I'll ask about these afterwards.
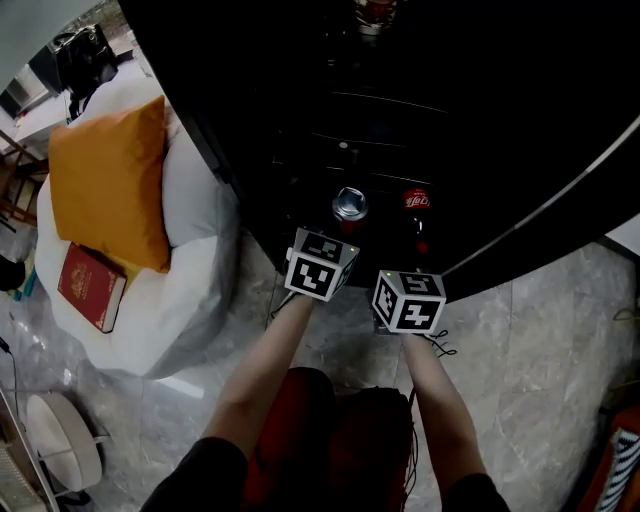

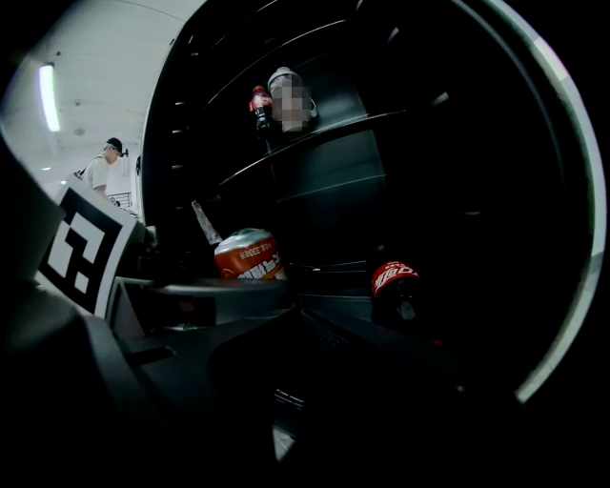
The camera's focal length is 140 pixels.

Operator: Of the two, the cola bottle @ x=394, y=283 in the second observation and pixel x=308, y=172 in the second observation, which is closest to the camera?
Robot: cola bottle @ x=394, y=283 in the second observation
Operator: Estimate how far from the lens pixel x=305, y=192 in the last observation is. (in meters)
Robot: 0.346
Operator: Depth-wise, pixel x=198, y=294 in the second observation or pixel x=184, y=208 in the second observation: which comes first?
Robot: pixel x=198, y=294 in the second observation
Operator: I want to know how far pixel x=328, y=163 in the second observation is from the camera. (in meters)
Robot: 0.308
